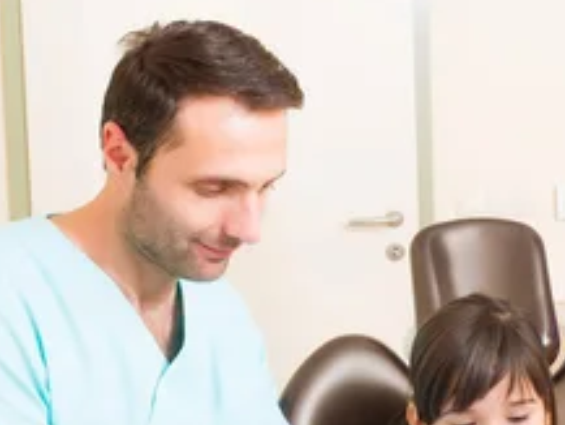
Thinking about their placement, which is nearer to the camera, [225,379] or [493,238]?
[225,379]

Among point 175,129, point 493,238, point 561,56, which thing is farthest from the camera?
point 561,56

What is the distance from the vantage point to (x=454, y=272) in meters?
2.00

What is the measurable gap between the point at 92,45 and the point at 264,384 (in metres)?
2.04

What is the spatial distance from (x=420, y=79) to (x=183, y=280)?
6.77 ft

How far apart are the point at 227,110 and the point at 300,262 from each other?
2106mm

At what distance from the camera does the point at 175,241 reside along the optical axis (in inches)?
57.9

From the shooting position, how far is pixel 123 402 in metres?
1.47

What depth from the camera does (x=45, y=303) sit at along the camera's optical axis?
1454 millimetres

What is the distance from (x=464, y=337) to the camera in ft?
5.51

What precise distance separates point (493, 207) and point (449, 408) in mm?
1926

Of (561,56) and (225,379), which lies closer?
(225,379)

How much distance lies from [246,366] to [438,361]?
8.9 inches

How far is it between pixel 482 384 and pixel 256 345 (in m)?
0.26

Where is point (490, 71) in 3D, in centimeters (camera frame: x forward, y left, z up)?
(355, -49, 33)

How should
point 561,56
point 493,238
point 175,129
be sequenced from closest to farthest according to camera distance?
point 175,129
point 493,238
point 561,56

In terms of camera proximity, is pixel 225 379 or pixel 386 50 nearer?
pixel 225 379

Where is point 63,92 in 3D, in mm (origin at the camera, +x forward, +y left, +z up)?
(3545, 499, 274)

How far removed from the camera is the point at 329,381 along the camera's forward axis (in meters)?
1.72

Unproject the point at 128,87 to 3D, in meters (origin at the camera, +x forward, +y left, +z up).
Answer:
(1.50, 0.15, 0.12)

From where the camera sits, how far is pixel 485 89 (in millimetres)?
3557

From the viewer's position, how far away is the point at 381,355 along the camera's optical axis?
1763 mm

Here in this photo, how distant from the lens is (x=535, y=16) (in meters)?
3.54
